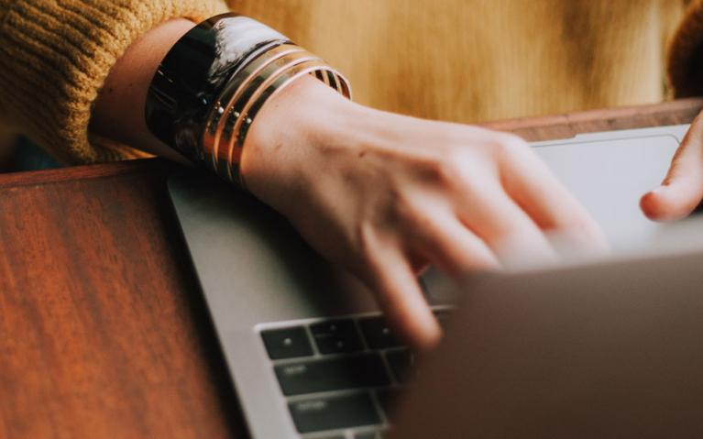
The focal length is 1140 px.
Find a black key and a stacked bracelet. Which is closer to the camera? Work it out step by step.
Black key: at (332, 374), depth ~ 40.1 cm
Stacked bracelet: at (225, 87), depth ~ 47.5 cm
Comparison: 40.1 < 47.5
Closer: black key
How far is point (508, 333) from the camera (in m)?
0.330
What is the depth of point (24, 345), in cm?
41.2
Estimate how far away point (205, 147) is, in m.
0.478
